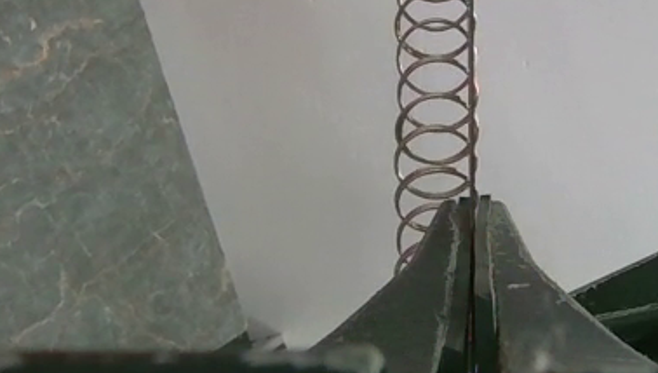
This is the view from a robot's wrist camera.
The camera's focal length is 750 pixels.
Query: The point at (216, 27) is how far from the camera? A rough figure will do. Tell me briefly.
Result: Looks like 0.87 metres.
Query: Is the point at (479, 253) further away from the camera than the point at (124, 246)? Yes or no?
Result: No.
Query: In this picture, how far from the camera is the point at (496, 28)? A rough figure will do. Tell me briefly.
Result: Close to 0.78 metres.
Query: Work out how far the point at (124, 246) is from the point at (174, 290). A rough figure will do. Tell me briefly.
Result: Best guess: 0.07 metres.
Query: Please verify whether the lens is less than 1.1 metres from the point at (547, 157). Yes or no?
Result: Yes.
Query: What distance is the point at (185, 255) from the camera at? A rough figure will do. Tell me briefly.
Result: 0.78 metres.
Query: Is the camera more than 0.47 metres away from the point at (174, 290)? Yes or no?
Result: Yes.
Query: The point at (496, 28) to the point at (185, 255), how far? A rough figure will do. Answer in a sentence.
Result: The distance is about 0.39 metres.
